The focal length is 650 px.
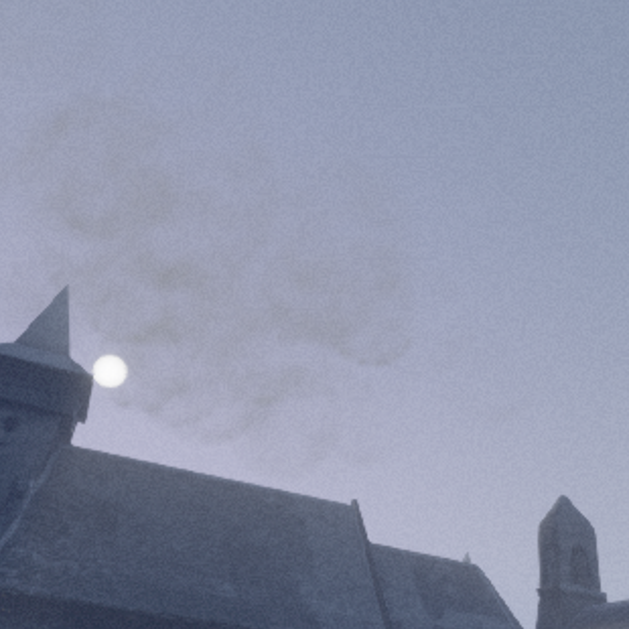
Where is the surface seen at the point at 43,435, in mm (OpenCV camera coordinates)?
(-9811, 4631, 23391)

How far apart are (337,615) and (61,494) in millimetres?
10576

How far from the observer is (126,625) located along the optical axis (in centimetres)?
1875

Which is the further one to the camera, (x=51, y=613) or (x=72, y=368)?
(x=72, y=368)

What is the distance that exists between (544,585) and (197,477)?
13.9 meters

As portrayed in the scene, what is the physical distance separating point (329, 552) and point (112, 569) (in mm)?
8342

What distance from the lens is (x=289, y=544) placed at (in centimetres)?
2401

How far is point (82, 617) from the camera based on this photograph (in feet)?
60.7

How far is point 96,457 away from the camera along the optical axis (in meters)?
25.0

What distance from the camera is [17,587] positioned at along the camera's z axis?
17.9 meters

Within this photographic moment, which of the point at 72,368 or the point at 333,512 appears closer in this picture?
the point at 72,368

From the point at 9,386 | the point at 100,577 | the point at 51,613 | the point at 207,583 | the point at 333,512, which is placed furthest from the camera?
the point at 333,512

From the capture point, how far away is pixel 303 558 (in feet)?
77.2

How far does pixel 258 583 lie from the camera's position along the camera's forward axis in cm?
2160

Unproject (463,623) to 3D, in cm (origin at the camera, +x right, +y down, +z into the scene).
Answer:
(575, 1213, 2367)

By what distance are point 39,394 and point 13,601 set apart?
796cm

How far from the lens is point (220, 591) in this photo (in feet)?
67.8

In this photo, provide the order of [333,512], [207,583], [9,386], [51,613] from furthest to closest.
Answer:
[333,512], [9,386], [207,583], [51,613]

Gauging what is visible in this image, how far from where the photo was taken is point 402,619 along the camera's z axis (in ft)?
74.5

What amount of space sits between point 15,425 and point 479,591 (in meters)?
19.6

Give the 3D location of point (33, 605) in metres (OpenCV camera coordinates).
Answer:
(-8.20, 8.67, 18.25)

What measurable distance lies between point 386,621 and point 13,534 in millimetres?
12758

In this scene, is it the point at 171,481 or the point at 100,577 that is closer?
the point at 100,577
